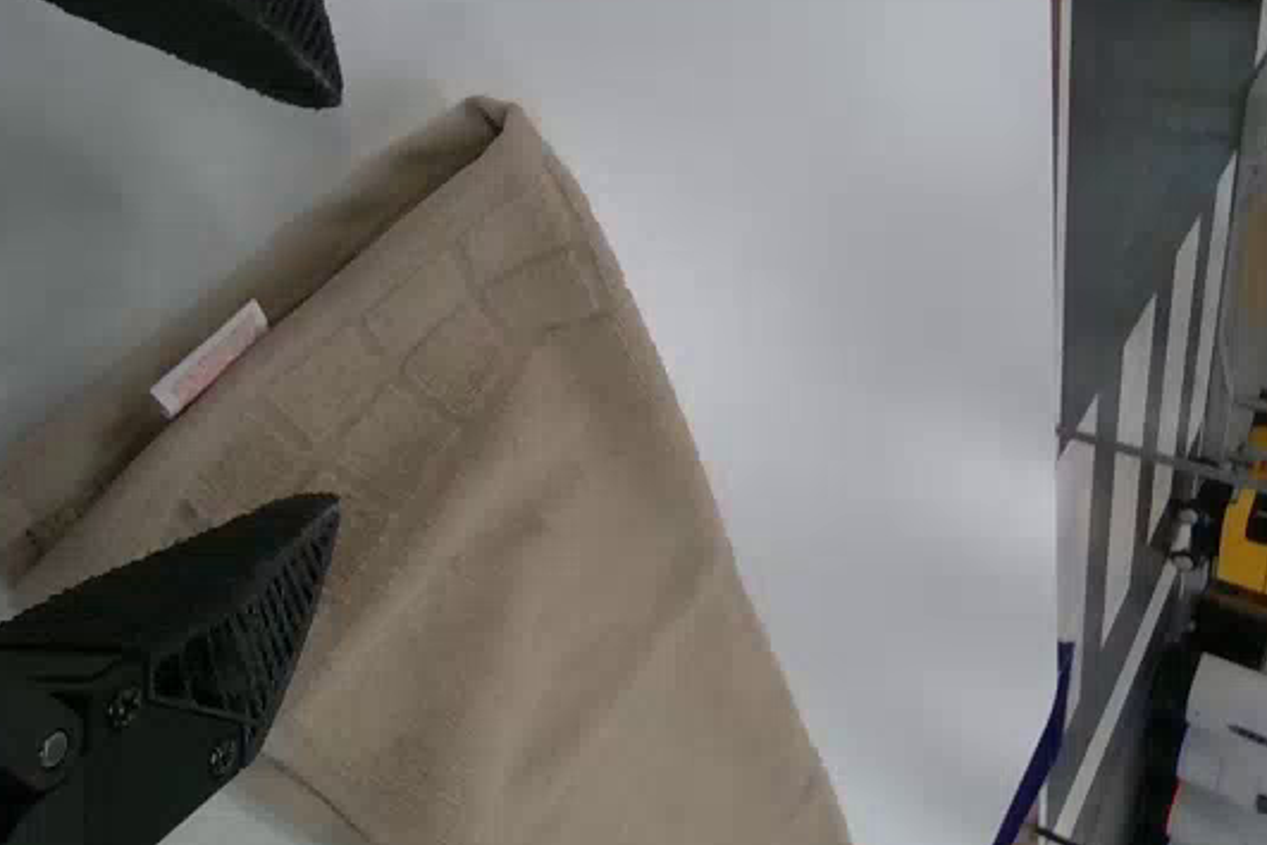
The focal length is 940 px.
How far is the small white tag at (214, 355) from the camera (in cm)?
20.3
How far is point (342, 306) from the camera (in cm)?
23.7
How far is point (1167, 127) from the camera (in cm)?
445.5
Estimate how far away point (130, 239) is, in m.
0.196
